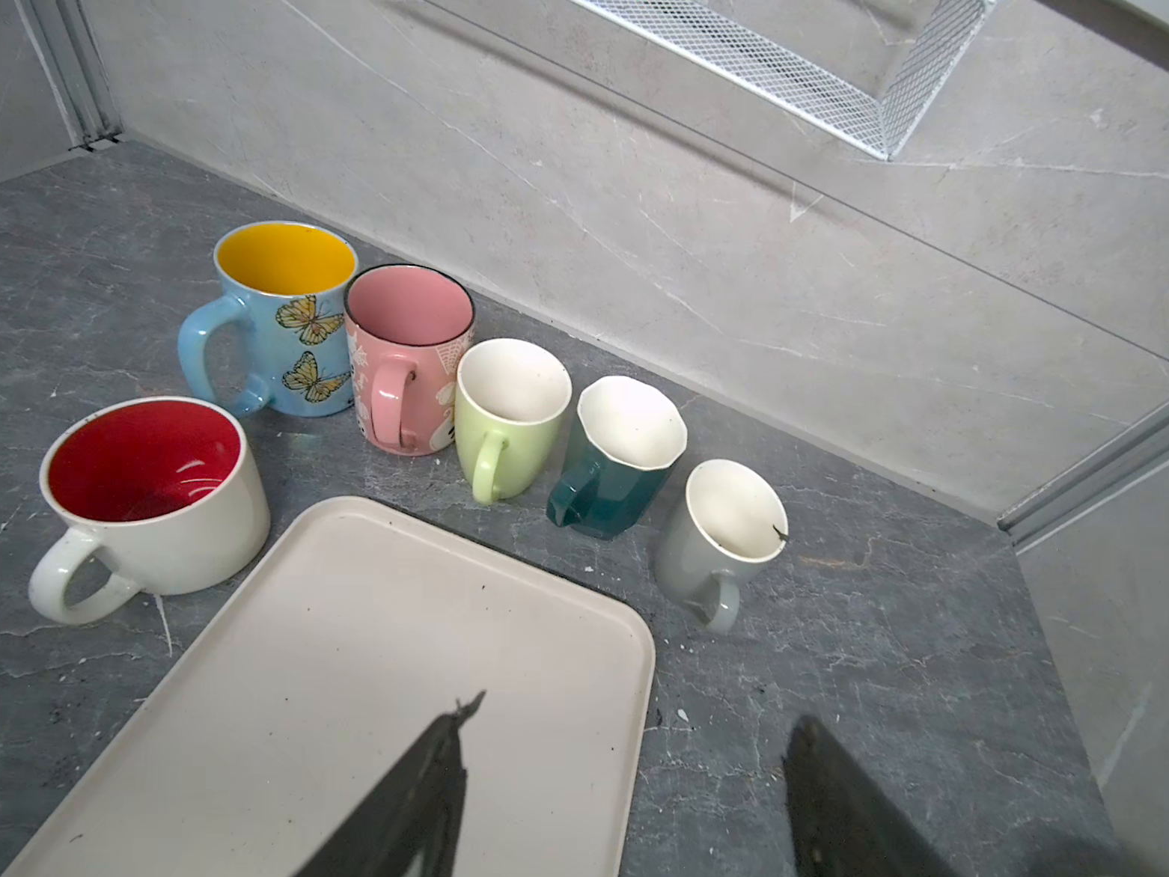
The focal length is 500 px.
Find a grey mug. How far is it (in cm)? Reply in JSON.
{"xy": [713, 566], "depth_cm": 34.9}
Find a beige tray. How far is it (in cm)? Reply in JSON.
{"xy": [379, 619], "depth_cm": 33.7}
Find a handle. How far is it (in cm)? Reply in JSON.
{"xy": [55, 572], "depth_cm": 24.3}
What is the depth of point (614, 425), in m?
0.384
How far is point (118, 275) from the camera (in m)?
0.435
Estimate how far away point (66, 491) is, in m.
0.262
